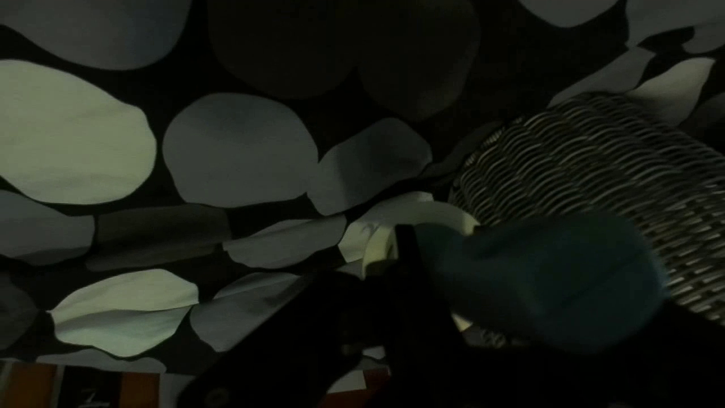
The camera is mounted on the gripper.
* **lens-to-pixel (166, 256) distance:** 0.32 meters
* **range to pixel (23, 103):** 0.21 meters
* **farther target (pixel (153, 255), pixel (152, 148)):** Pixel (153, 255)
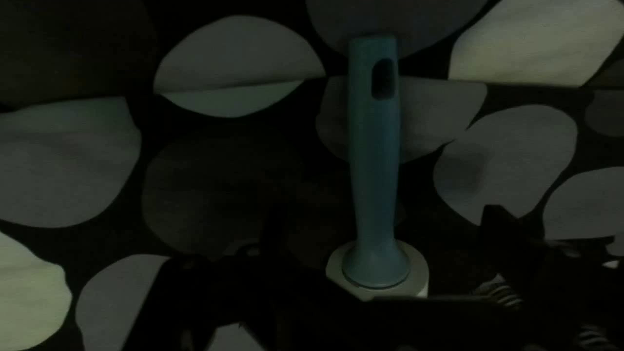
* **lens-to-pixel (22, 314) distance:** 0.20 meters
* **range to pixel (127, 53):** 0.15 meters
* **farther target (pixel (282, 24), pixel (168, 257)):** Pixel (168, 257)
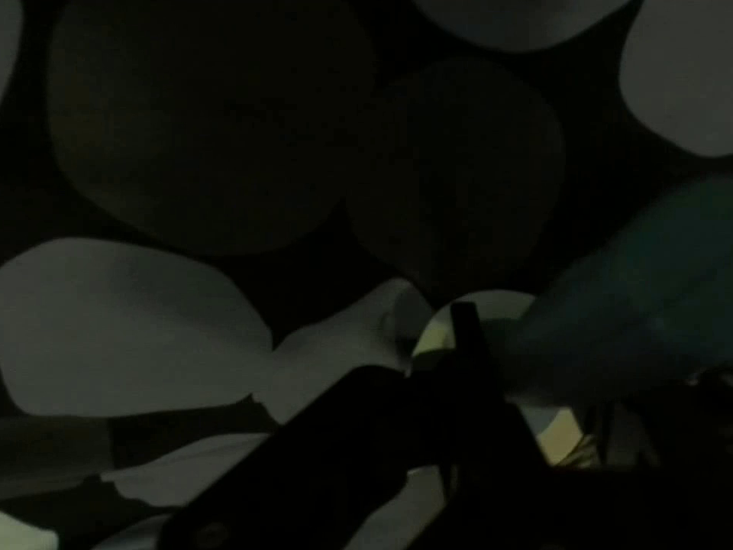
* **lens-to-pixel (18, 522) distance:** 0.28 meters
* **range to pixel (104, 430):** 0.24 meters
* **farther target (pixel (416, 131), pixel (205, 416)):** Pixel (205, 416)
